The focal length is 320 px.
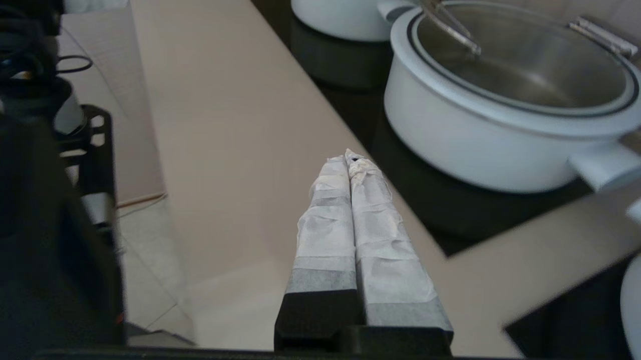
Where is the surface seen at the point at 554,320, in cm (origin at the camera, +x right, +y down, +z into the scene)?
(22.8, 13.8, 31.3)

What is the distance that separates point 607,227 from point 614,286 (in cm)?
8.6

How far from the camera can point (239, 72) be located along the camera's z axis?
22.91 inches

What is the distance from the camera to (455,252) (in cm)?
35.9

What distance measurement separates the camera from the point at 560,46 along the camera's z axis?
523 mm

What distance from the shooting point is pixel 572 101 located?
508mm

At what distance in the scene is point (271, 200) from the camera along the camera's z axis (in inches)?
15.57

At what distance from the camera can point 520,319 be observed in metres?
0.312

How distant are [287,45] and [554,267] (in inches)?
22.83

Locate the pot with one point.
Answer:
[475, 135]

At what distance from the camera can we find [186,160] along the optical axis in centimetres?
43.3

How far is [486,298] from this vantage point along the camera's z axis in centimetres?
32.5

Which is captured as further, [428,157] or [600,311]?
[428,157]

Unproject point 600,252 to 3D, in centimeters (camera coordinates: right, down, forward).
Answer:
(32.1, 8.3, 36.8)

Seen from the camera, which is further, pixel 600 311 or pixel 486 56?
pixel 486 56

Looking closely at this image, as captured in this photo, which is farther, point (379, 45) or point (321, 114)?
point (379, 45)

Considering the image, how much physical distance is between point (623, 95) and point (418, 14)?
296 millimetres

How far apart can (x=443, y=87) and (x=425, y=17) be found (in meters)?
0.219
